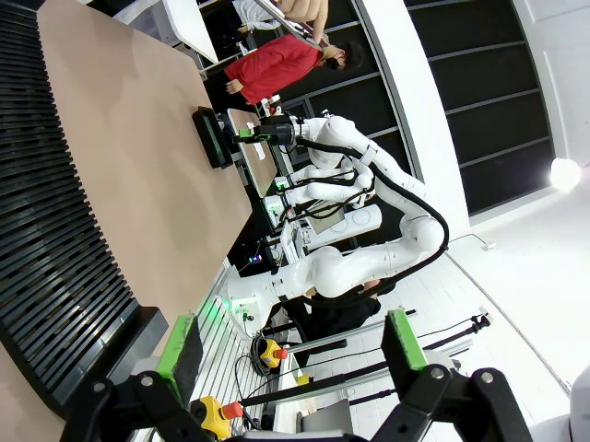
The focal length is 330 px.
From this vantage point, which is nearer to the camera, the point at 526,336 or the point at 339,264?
the point at 339,264

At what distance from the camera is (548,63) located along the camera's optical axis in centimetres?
372.5

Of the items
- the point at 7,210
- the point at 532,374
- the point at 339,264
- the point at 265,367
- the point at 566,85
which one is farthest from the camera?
the point at 566,85

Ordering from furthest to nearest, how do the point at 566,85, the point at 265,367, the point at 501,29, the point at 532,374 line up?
the point at 501,29 → the point at 566,85 → the point at 532,374 → the point at 265,367

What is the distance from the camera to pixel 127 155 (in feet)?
1.570

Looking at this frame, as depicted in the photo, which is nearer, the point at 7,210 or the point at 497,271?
the point at 7,210

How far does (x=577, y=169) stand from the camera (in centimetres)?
223.8

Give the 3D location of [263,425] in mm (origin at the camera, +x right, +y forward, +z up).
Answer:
(-101, 938, -641)

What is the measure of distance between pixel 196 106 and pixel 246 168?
1.175 metres

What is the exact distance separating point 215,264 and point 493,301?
3.600m

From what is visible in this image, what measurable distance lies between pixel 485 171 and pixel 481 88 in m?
1.337

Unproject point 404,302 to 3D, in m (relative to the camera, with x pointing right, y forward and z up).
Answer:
(1.422, 4.115, -0.995)

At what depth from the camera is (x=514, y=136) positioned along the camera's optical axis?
4532mm

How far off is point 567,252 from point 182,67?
14.848 feet

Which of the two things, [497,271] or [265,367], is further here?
[497,271]

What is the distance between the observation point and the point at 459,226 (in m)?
4.859

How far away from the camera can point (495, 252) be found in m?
4.044

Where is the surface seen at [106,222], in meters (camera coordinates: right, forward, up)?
(-0.241, 0.382, 0.005)

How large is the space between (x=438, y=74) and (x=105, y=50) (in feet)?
16.098

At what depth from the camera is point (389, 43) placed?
3.991 metres

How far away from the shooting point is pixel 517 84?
4.223 metres

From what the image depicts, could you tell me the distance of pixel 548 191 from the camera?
15.273 ft

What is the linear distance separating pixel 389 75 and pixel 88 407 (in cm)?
489.7
